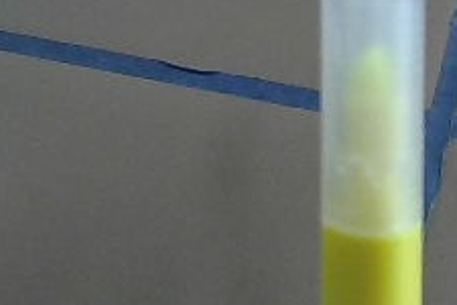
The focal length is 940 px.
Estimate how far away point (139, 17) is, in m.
0.387
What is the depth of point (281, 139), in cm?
34.2
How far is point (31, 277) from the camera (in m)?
0.314
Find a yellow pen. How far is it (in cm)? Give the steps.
Pixel: (372, 29)
Edge pixels: (321, 274), (421, 274)
Apparent size = 421 − 321 = 100 px
Actual size ≈ 1.3 cm
Distance from the camera = focal length × actual size ÷ apparent size = 940 × 1.3 ÷ 100 = 12.2 cm
